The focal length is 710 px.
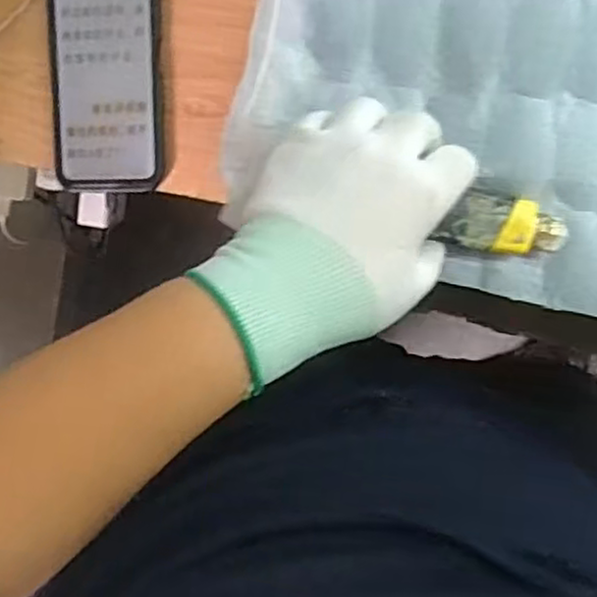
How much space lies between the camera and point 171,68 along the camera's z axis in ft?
1.69

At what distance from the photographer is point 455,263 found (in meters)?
0.41

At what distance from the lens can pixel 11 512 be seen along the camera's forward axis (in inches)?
11.20

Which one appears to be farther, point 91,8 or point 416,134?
point 91,8

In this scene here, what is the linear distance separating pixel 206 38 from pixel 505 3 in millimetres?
221

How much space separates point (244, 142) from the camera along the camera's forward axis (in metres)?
0.39

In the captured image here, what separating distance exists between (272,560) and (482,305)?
26.6 cm

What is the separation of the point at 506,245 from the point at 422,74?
10.5 centimetres

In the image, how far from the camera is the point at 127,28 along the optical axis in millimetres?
498

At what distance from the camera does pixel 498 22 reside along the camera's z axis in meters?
0.39

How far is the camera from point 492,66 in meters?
0.39

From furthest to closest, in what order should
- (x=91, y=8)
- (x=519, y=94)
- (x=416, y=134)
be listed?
1. (x=91, y=8)
2. (x=519, y=94)
3. (x=416, y=134)

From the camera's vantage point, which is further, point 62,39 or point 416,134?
point 62,39

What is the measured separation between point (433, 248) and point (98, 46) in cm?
28.8

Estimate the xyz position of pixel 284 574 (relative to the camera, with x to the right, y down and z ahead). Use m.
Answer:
(-0.006, 0.100, 0.259)

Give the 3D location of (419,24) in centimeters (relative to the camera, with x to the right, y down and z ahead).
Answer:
(6.5, -15.0, 39.6)

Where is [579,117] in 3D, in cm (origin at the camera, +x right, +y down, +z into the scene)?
(15.1, -9.9, 39.9)

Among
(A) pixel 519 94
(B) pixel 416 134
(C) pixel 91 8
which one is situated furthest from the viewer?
(C) pixel 91 8

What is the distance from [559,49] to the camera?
1.271 ft

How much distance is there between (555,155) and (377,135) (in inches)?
4.71

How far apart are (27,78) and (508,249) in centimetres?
36.8

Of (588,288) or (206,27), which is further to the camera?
(206,27)

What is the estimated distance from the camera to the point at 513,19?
0.39 m
